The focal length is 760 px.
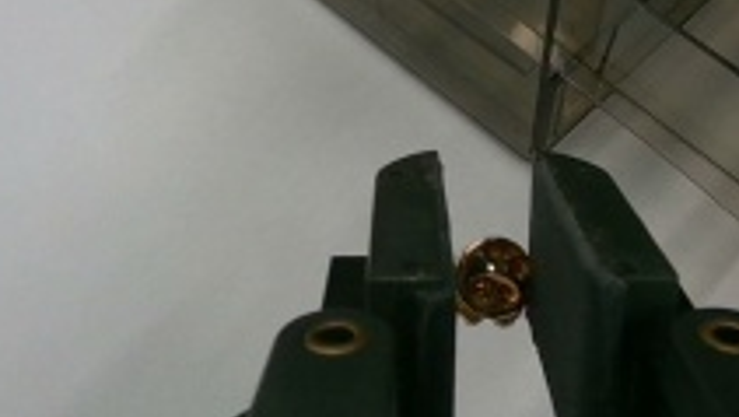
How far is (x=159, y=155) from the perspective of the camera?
214 mm

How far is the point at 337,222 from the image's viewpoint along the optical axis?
0.199 meters

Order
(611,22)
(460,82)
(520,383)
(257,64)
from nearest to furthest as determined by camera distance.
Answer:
(611,22)
(520,383)
(460,82)
(257,64)

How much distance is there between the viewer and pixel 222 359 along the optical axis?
0.186 metres

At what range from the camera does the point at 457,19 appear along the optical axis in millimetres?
176

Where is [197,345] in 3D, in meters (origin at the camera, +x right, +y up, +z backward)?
(-0.041, -0.033, -0.188)

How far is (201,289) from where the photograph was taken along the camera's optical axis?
194 millimetres

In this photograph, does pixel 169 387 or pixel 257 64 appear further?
pixel 257 64

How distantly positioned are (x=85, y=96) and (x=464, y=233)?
118 mm

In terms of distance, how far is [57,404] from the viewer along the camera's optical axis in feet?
0.606

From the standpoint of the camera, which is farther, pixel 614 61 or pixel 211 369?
pixel 211 369

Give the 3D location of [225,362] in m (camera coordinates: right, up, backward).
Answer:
(-0.033, -0.036, -0.185)

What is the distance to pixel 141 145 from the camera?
0.711ft

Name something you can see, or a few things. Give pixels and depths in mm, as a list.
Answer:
- small amber bead [495,278]: 93 mm

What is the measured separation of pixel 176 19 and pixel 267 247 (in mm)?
86

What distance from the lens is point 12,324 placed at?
0.642ft

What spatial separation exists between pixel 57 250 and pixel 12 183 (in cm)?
2.7

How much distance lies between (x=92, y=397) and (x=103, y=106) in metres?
0.084
